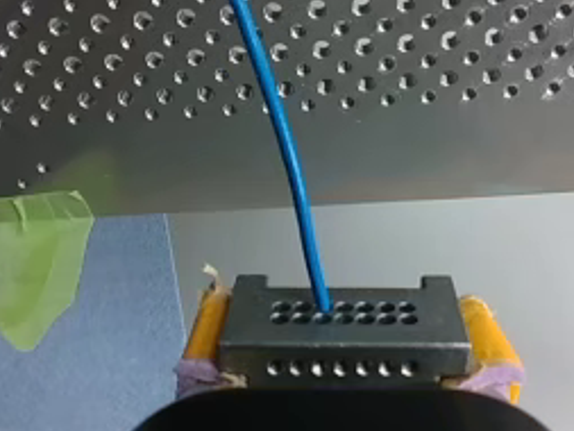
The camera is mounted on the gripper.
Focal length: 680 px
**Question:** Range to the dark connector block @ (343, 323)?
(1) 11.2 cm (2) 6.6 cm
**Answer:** (1)

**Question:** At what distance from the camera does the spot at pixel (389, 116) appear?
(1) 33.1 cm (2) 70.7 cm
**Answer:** (1)

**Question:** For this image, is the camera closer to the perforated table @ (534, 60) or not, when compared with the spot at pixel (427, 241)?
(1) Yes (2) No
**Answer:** (1)

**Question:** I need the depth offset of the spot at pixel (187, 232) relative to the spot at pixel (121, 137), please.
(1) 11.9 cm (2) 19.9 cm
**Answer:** (2)

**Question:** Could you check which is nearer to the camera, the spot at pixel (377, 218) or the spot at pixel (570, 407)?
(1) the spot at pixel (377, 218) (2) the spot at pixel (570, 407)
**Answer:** (1)

